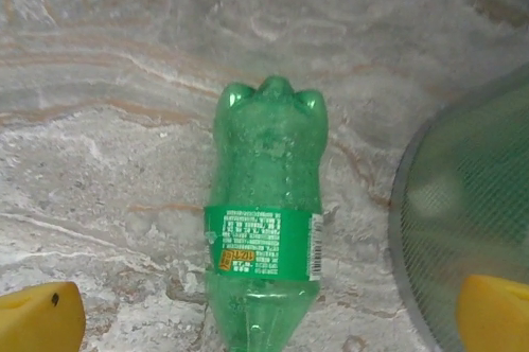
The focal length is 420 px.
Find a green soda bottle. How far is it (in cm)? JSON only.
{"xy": [270, 128], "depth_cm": 20.3}
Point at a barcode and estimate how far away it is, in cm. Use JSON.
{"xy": [318, 218], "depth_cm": 20.3}
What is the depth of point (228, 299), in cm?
18.7
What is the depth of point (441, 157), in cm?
23.2
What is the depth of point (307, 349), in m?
0.238
